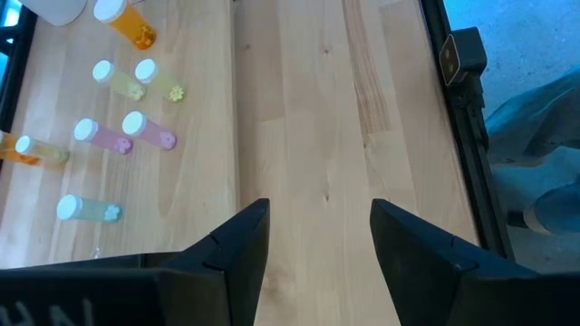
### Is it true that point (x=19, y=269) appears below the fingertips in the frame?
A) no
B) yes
B

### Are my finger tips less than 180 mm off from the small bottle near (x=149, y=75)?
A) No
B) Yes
A

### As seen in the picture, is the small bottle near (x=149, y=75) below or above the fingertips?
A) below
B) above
B

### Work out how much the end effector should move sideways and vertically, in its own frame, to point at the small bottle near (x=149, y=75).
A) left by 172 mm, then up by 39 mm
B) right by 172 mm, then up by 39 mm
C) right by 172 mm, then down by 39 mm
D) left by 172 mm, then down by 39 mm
A

